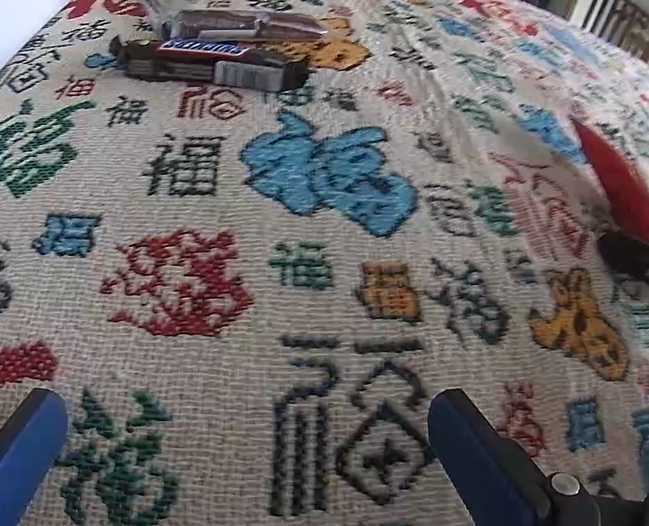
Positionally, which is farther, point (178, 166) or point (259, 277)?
point (178, 166)

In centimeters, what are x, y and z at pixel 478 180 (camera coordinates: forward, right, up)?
(19.6, 7.6, 3.9)

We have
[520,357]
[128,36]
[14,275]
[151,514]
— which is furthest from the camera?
[128,36]

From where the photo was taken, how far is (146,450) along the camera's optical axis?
9.9cm

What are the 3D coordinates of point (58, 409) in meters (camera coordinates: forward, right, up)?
(0.090, -0.067, -0.038)

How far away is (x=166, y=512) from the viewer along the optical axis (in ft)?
0.30

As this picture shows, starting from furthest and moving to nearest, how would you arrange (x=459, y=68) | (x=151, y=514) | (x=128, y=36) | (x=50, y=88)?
(x=459, y=68) → (x=128, y=36) → (x=50, y=88) → (x=151, y=514)

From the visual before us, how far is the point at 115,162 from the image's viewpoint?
6.15 inches

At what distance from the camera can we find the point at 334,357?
5.06 inches

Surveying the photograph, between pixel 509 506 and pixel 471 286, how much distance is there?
0.320ft

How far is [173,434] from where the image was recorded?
104 mm

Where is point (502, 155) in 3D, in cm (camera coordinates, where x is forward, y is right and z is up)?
(21.6, 9.9, 5.8)

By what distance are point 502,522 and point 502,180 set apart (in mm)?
170

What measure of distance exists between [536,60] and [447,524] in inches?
15.41

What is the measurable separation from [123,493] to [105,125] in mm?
153

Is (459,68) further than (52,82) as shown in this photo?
Yes

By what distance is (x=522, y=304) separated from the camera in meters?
0.16

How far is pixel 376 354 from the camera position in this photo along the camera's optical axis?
13.2cm

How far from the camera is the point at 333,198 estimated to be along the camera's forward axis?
16.7 centimetres

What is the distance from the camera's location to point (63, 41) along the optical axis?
0.689ft

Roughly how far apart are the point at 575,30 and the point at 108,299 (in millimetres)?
716

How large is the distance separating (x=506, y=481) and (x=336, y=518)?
1.96 inches
